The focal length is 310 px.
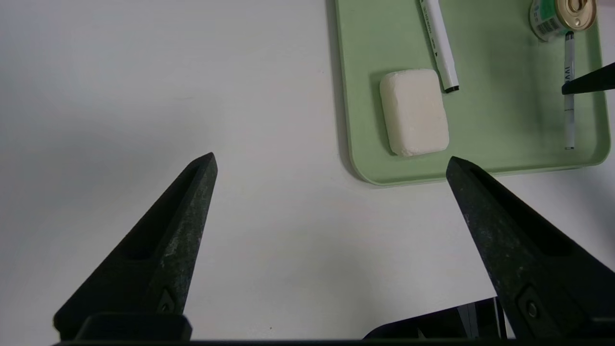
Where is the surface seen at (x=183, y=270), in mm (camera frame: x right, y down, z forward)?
(-36, 28, 89)

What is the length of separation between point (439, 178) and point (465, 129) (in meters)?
0.073

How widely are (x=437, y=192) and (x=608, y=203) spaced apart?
0.914 ft

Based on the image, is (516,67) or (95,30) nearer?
(95,30)

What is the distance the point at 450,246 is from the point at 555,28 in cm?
29.9

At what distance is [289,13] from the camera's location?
0.306 metres

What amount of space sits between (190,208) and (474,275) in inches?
14.08

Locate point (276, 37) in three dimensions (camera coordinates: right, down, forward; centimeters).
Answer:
(-3.0, -13.4, 30.0)

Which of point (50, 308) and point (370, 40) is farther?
point (370, 40)

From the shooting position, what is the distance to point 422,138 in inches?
12.03

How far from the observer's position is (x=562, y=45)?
41.0cm

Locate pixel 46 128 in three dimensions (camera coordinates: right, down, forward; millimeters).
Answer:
(-207, -37, 243)

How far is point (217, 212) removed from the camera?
0.276 metres

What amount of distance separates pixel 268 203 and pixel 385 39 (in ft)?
0.706

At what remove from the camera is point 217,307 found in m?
0.271

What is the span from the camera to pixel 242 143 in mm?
286

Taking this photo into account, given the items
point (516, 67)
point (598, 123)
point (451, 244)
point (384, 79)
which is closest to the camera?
point (384, 79)

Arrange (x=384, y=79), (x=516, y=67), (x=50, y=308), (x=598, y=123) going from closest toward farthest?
(x=50, y=308) → (x=384, y=79) → (x=516, y=67) → (x=598, y=123)

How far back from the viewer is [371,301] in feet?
1.026

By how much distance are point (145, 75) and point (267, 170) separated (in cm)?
13.4

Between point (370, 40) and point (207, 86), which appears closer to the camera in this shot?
point (207, 86)

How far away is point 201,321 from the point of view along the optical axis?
0.875ft

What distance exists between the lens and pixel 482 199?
3.89 inches
